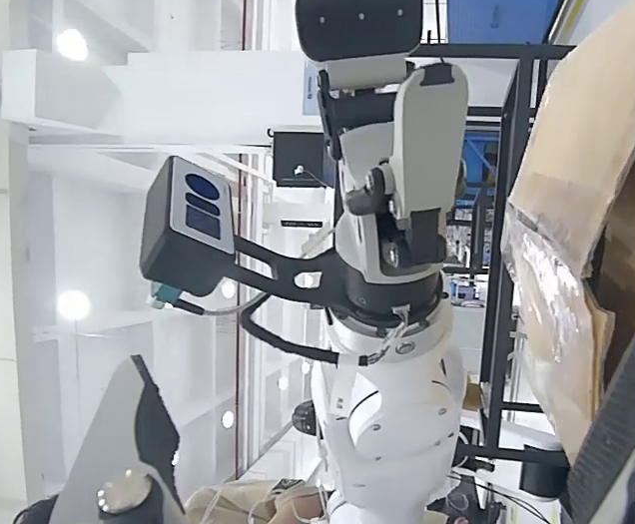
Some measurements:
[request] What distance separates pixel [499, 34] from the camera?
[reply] 403.2 cm
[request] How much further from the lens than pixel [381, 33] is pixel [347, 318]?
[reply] 4.4 cm
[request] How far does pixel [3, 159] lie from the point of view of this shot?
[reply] 402.6 cm
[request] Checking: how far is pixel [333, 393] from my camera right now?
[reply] 32.9 cm
